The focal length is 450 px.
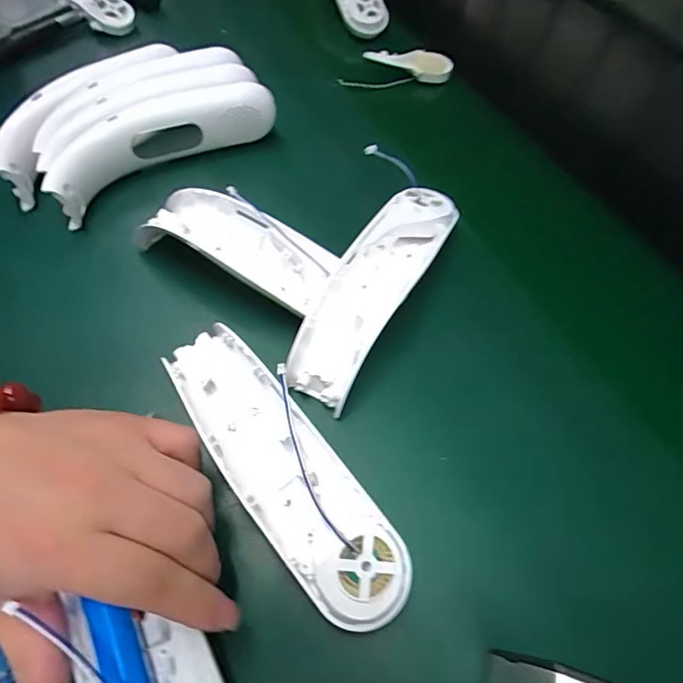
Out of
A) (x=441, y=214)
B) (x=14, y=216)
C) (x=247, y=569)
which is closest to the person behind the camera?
(x=247, y=569)

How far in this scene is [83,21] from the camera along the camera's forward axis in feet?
1.63

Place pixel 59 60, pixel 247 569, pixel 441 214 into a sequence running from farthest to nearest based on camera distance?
pixel 59 60
pixel 441 214
pixel 247 569

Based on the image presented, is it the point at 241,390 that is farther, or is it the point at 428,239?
the point at 428,239

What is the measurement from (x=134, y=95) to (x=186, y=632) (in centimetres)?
39.1

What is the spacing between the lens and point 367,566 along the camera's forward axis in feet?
0.73

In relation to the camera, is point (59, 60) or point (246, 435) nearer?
point (246, 435)

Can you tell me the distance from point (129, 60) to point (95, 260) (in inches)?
7.19

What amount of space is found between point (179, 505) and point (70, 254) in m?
0.26

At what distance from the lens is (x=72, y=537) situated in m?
0.17

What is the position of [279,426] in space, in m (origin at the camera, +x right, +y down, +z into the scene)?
(-0.035, 0.048, 0.255)

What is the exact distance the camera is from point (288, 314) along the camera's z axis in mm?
307

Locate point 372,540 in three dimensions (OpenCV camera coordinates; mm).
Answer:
(15, 99, 225)

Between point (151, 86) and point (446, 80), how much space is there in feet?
1.04

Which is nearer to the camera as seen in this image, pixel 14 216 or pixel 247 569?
pixel 247 569

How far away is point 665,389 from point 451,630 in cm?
64.8

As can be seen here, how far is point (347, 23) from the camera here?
53.2 centimetres

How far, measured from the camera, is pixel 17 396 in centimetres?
22.7

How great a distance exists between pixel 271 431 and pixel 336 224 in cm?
30.4

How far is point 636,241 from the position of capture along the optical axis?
62.2 cm

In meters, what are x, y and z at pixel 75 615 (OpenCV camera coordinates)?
(-0.115, 0.118, 0.196)

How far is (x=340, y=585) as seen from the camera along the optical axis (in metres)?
0.22

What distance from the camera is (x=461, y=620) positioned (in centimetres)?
24.8
